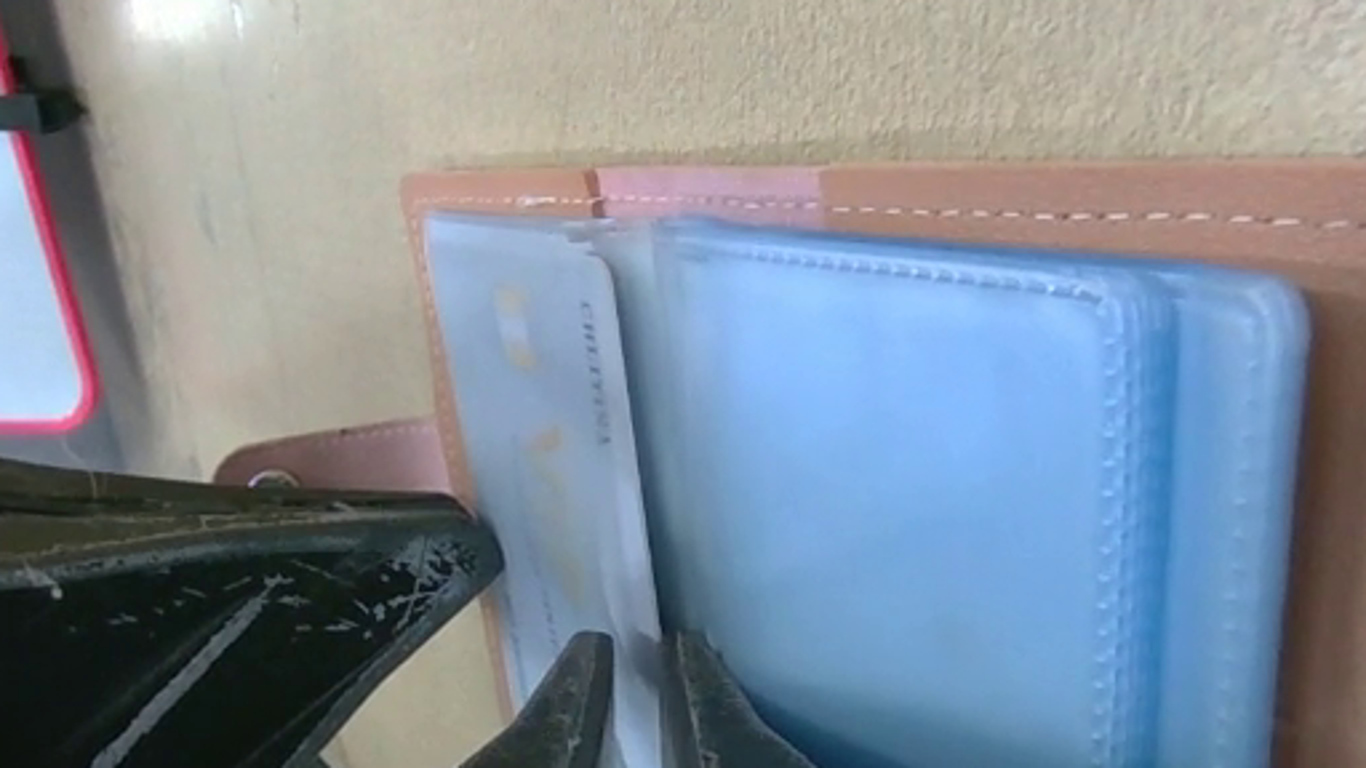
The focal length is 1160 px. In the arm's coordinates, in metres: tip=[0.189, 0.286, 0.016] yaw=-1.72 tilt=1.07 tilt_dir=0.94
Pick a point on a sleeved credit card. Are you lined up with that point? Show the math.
Sleeved credit card: pixel (524, 409)
Where the gripper would land if lowered vertically: (689, 634)
Error right in the image ~ -0.031 m
Error up in the image ~ 0.023 m
Image right, in the arm's axes = (cos(yaw), sin(yaw)) = (cos(-1.72), sin(-1.72)) = (-0.149, -0.989)
Image up, in the arm's axes = (-sin(yaw), cos(yaw)) = (0.989, -0.149)
Move = error right * image right + error up * image up = -0.031 * (-0.149, -0.989) + 0.023 * (0.989, -0.149) = (0.027, 0.027) m
Target = tip + move = (0.189, 0.286) + (0.027, 0.027) = (0.216, 0.313) m
Distance to move = sqrt(0.027**2 + 0.027**2) = 0.038 m
Lined up (within 0.02 m)? 0.038 >= 0.02, so no
